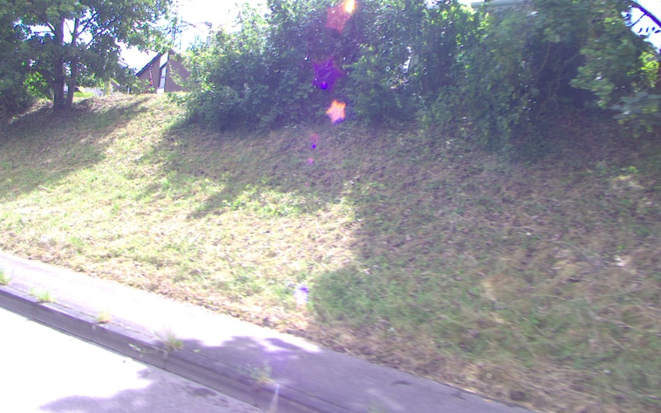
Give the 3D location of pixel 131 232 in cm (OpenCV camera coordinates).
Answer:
(-350, 44, 846)

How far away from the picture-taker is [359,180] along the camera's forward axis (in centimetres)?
993

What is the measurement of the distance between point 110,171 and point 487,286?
10.1 m

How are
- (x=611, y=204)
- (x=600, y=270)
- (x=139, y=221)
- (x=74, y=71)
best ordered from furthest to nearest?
(x=74, y=71) > (x=139, y=221) > (x=611, y=204) > (x=600, y=270)

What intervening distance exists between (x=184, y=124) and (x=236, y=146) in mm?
3103

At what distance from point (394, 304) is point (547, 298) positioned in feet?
5.57

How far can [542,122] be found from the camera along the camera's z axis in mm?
10641

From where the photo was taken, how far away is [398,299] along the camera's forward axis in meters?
5.93

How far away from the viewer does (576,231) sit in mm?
7029

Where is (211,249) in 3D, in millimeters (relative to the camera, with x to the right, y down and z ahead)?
(-1840, 635, 7530)

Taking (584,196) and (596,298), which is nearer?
(596,298)

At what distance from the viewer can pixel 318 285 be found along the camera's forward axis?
633 cm

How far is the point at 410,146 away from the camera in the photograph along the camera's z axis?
1103 centimetres

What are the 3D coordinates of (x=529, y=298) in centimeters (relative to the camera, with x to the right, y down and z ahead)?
(224, 101, 574)

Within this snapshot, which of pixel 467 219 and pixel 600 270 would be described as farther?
pixel 467 219

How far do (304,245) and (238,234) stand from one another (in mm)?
1211

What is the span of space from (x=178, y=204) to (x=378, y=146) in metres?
4.60

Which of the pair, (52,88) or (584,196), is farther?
(52,88)

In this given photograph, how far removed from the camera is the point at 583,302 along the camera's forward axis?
18.0 ft

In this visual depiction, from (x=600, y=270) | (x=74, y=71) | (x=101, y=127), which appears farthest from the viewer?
(x=74, y=71)

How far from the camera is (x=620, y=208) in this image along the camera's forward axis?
753cm

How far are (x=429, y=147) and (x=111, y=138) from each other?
1033cm

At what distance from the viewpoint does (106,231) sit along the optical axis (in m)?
8.51
